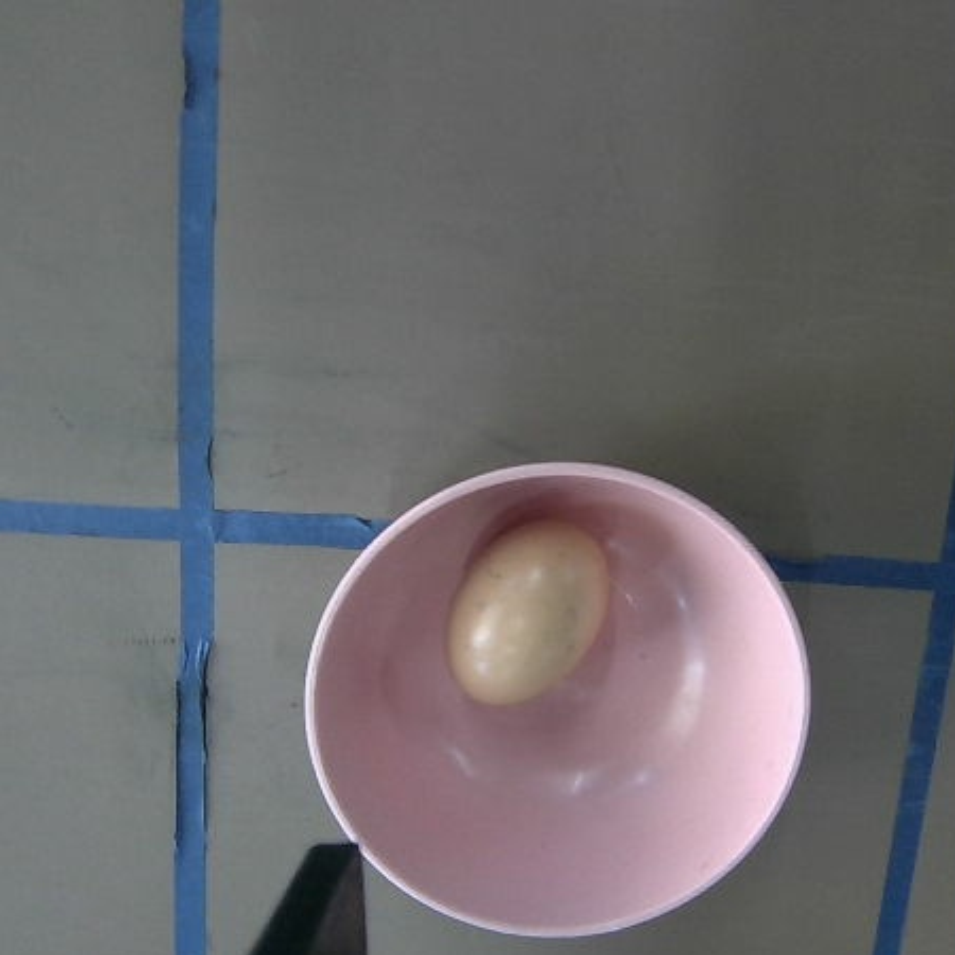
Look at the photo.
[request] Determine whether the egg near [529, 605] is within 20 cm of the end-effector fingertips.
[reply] yes
